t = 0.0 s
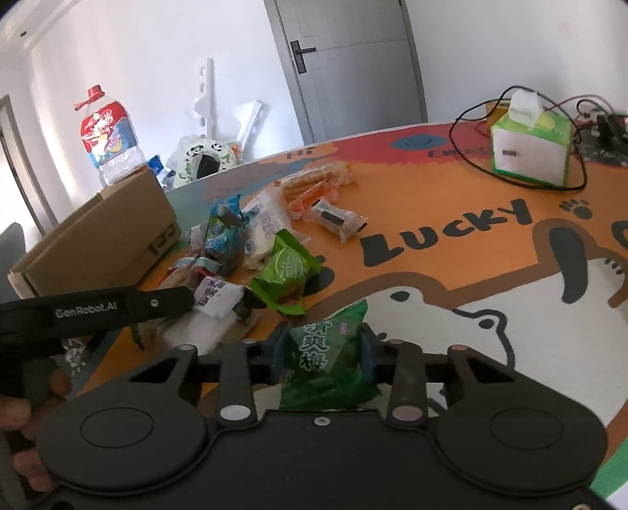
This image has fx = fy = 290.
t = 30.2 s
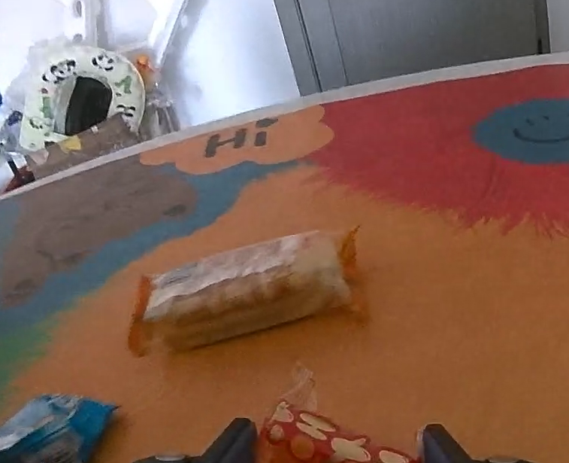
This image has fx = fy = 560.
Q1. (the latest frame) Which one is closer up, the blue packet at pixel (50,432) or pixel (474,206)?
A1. The blue packet at pixel (50,432)

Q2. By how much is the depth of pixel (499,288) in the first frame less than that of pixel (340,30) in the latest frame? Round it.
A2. 161 cm

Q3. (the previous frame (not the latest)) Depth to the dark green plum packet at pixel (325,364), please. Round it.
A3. Approximately 11 cm

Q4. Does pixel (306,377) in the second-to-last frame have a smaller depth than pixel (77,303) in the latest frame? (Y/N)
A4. Y

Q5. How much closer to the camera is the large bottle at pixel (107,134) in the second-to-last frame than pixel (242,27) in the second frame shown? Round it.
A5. 137 cm

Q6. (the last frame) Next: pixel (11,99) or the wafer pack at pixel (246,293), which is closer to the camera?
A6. The wafer pack at pixel (246,293)

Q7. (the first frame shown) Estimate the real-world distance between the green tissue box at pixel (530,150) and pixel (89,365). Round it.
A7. Approximately 50 cm

